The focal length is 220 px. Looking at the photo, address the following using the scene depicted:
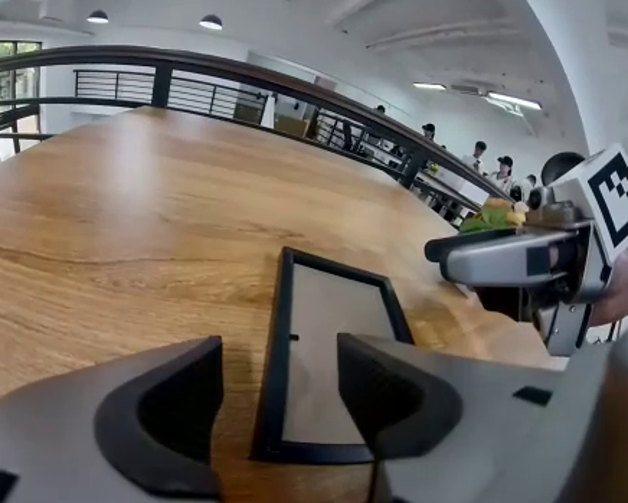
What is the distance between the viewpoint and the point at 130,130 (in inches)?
11.83

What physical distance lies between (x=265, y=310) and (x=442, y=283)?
0.265 m

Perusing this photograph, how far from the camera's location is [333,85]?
472.8 cm

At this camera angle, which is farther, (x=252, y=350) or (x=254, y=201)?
(x=254, y=201)

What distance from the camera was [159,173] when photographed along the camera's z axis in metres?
0.223

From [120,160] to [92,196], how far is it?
0.105 m

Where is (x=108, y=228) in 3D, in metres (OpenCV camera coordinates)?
(-0.170, -0.016, 0.132)

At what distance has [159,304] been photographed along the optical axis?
0.114m

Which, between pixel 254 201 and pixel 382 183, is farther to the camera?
pixel 382 183

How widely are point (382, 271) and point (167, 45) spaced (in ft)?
21.398

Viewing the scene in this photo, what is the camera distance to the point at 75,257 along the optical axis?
0.100 metres

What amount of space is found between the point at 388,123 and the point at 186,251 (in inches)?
40.72

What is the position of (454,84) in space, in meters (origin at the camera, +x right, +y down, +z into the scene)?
(3.537, -3.835, 3.993)

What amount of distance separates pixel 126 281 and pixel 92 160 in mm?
231

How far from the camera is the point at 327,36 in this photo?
12.492 ft

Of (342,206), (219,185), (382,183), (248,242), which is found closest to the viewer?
(248,242)

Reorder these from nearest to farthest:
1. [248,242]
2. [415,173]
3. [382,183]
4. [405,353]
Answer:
[405,353]
[248,242]
[382,183]
[415,173]

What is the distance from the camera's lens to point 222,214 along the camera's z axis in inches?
8.44

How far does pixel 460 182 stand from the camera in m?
2.268

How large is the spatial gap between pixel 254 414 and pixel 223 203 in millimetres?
207

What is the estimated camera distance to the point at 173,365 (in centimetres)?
7.0

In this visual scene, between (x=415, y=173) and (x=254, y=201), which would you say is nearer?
(x=254, y=201)

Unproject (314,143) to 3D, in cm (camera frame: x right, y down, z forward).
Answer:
(1.3, -45.7, 85.7)
